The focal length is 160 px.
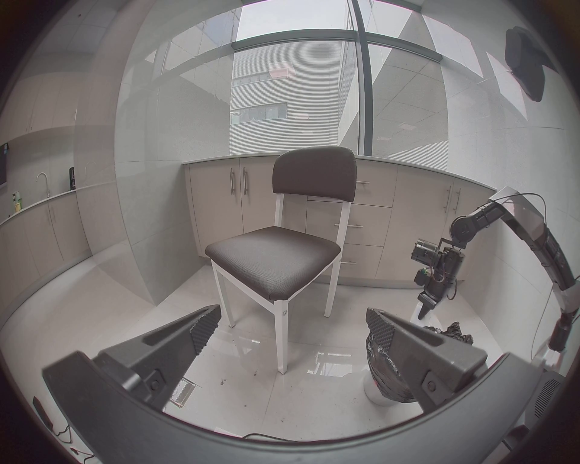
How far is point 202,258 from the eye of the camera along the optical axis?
3.723 ft

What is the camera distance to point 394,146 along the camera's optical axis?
94.0 centimetres

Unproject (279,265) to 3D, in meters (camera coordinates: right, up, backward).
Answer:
(-0.028, -0.092, -0.418)

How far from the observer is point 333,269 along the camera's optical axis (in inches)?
25.40

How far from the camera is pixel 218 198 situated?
2.899 ft

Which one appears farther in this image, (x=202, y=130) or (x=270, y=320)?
(x=202, y=130)

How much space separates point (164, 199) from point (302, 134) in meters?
1.155

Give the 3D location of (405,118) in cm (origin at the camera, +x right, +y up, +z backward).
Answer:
(87.1, 85.1, -83.9)

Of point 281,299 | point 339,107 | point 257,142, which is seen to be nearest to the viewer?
point 281,299

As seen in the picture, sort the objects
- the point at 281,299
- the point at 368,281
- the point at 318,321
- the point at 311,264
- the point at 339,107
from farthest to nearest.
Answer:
the point at 339,107 → the point at 368,281 → the point at 318,321 → the point at 311,264 → the point at 281,299

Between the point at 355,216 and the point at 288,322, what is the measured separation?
0.643 metres

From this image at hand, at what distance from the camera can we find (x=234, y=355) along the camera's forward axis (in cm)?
53.2

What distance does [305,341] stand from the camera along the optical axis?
62.1 centimetres

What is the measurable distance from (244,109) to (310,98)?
609 mm

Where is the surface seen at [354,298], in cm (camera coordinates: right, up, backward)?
(40.0, -41.0, -87.9)

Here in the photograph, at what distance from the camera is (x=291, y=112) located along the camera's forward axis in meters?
1.144

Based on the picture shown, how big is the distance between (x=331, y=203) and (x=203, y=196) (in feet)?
2.537

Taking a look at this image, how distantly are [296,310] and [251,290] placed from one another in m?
0.514

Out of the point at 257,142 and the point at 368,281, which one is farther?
the point at 257,142

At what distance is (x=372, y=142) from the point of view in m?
0.969

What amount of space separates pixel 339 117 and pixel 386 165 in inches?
30.91

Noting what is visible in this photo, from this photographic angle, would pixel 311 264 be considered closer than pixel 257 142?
Yes

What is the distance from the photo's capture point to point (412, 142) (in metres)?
0.893
